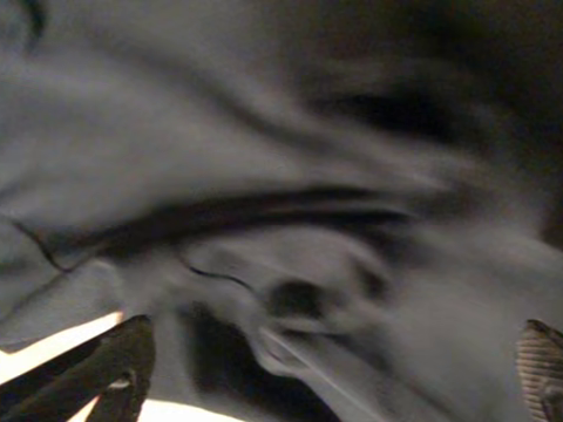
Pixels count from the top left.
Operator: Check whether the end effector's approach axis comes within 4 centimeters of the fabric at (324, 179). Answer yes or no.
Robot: yes
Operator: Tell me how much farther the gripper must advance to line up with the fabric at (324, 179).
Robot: 6.2 centimeters
